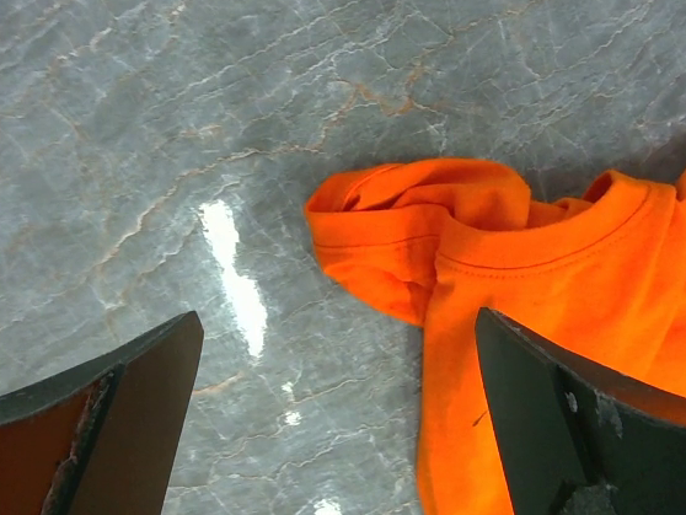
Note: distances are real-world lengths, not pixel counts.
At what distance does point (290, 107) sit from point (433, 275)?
109 mm

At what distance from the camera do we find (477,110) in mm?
246

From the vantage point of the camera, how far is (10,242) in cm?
24.2

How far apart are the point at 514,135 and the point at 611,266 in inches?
3.41

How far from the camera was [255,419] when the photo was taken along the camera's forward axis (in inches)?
10.68

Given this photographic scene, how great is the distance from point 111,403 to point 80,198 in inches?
7.16

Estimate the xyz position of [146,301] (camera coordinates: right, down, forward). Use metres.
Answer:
(-0.104, 0.023, 0.253)

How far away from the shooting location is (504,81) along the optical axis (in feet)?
0.803

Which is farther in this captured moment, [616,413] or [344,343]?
[344,343]

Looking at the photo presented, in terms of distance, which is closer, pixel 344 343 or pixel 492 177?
pixel 492 177

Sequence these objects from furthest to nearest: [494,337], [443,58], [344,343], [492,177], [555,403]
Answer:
[344,343] > [443,58] > [492,177] > [494,337] > [555,403]

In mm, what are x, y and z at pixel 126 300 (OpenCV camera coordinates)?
(-114, 23, 252)

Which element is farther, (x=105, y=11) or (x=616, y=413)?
(x=105, y=11)

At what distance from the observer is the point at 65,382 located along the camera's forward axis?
0.090 m

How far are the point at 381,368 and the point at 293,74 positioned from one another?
0.163m

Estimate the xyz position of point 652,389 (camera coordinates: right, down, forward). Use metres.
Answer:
(0.056, 0.024, 0.087)

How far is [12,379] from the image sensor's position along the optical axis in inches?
10.06

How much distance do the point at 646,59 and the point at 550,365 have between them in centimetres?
22.7

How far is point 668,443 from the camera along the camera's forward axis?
6.1 cm

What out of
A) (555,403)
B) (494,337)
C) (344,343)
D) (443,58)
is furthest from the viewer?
(344,343)

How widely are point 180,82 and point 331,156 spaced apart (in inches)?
3.20

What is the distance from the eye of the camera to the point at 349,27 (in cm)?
23.4

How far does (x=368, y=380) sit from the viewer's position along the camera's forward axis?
0.891 ft
